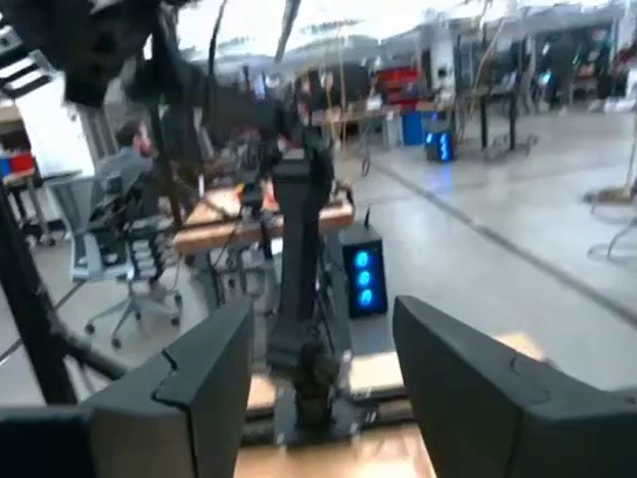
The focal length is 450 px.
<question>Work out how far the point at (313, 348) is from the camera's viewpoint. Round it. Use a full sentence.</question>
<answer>The depth of the point at (313, 348) is 61 cm.</answer>
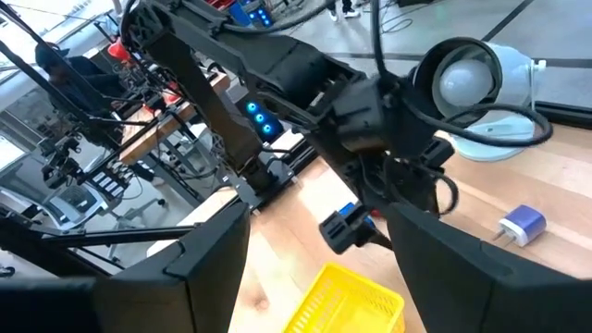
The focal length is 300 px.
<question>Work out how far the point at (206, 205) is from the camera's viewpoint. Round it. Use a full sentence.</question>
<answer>The depth of the point at (206, 205) is 78 cm.</answer>
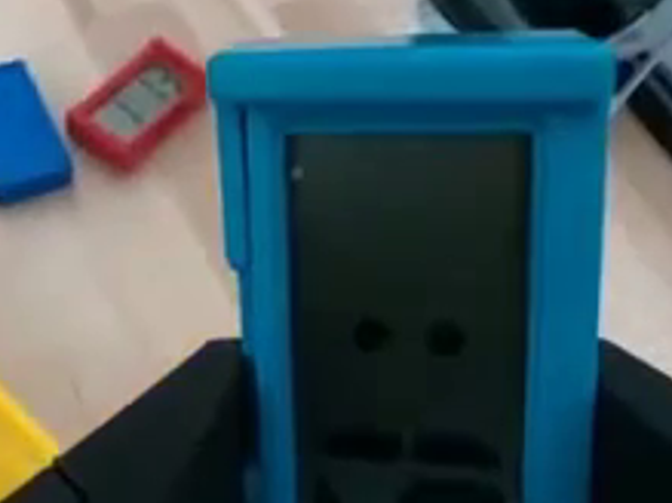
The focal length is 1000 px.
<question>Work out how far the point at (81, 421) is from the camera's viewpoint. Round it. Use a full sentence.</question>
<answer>The depth of the point at (81, 421) is 38 cm.</answer>
